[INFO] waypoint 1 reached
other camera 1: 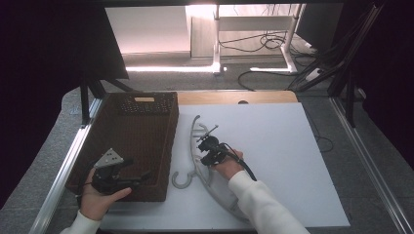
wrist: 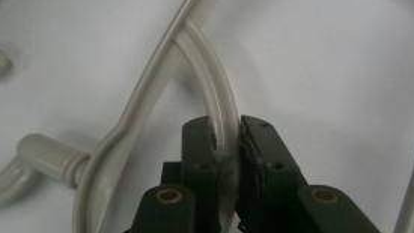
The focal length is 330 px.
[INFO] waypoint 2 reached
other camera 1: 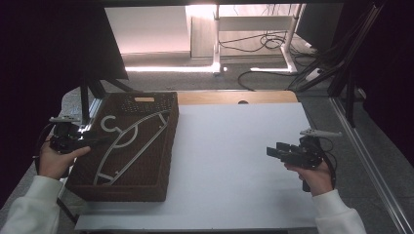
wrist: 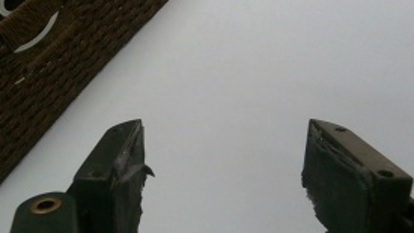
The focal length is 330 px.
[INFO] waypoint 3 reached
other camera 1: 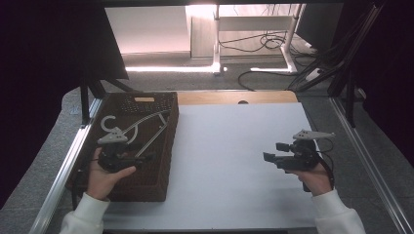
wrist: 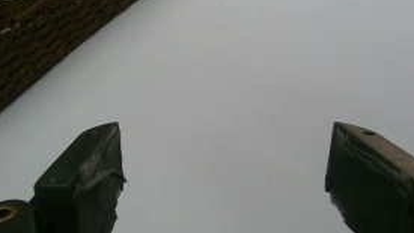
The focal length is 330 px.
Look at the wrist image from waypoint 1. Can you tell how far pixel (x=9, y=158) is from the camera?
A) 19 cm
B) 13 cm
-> B) 13 cm
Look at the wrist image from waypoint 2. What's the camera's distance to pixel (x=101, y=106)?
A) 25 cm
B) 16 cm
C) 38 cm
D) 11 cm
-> C) 38 cm
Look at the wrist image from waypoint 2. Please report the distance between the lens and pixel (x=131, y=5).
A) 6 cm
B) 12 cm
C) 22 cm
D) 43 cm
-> D) 43 cm
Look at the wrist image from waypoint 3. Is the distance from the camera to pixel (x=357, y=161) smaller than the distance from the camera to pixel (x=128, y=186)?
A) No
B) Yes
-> B) Yes
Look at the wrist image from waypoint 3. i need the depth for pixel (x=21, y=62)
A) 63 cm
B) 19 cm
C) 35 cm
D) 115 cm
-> C) 35 cm
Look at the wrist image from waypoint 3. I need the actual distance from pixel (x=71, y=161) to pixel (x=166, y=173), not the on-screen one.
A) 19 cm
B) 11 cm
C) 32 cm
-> A) 19 cm
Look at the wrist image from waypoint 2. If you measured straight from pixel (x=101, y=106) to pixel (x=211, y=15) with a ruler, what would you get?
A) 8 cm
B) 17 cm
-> B) 17 cm
